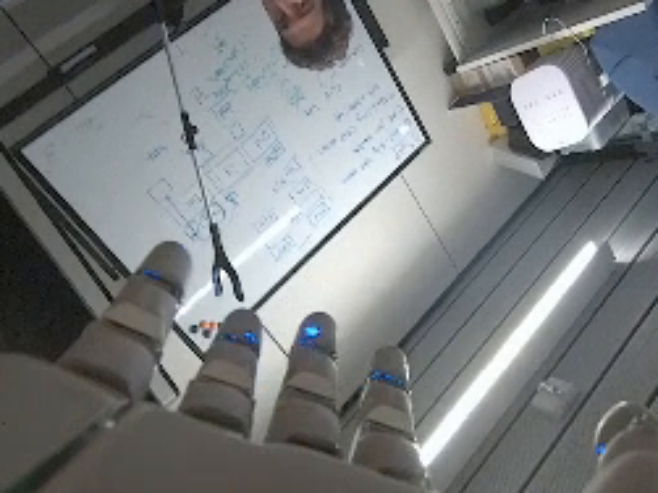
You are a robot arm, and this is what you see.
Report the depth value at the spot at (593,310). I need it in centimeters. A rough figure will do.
199 centimeters.
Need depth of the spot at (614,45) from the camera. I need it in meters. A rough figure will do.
1.87 meters.
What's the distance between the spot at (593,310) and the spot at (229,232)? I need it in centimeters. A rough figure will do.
132 centimeters.
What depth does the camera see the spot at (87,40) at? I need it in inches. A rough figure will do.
80 inches.
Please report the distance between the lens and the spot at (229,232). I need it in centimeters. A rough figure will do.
207 centimeters.
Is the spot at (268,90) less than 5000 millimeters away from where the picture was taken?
Yes.
